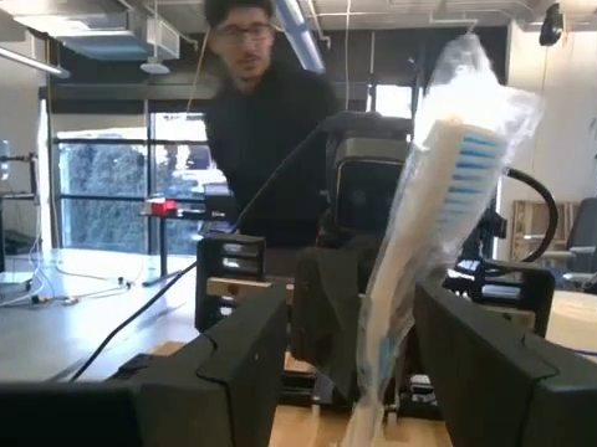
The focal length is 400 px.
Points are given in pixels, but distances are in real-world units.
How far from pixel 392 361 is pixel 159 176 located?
4896 millimetres

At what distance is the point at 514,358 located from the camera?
63 mm

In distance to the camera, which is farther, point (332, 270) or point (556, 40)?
point (556, 40)

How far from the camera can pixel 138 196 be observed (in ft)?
15.637

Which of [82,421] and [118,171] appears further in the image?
[118,171]

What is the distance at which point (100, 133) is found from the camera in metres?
4.793

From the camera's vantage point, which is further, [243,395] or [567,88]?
[567,88]

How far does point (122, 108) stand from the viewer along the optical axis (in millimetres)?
4716

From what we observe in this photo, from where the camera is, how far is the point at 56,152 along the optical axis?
16.142 ft

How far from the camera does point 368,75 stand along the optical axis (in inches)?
166.01

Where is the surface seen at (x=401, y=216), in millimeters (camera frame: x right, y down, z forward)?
(23, -2, 90)

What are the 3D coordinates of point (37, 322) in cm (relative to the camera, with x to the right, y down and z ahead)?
(-204.6, 77.9, 323.6)

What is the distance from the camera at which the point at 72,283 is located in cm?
412.4

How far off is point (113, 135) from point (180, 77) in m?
1.052

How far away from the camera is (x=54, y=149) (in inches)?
193.83

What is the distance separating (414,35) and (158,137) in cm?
300.6

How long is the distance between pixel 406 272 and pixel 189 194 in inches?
185.86
